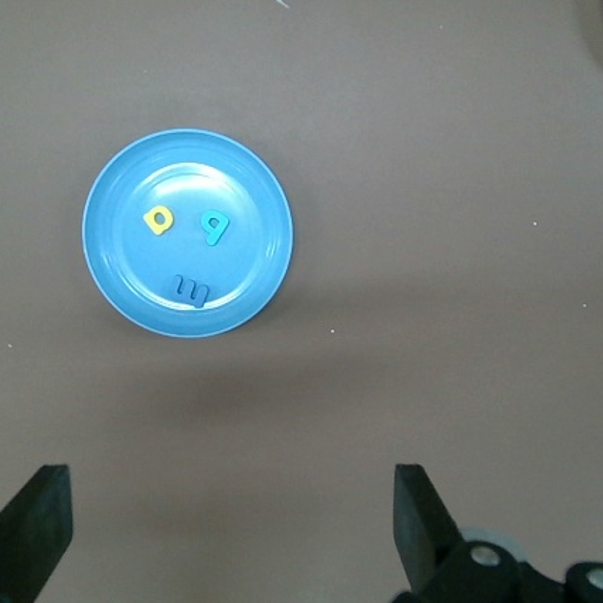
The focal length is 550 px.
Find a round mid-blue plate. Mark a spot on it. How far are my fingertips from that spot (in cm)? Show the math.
Where the fingertips would meet: at (234, 477), depth: about 16.4 cm
Round mid-blue plate: at (116, 271), depth: about 53.0 cm
Ahead = object depth - fingertip depth = 53.0 - 16.4 = 36.6 cm
Right of the fingertips: about -13.7 cm
Down from the fingertips: about -6.1 cm
Total distance = sqrt(ahead^2 + right^2 + down^2) = sqrt(36.6^2 + (-13.7)^2 + (-6.1)^2) = 39.6 cm
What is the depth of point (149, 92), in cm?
52.1
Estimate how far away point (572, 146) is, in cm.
54.2
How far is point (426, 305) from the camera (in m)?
0.56
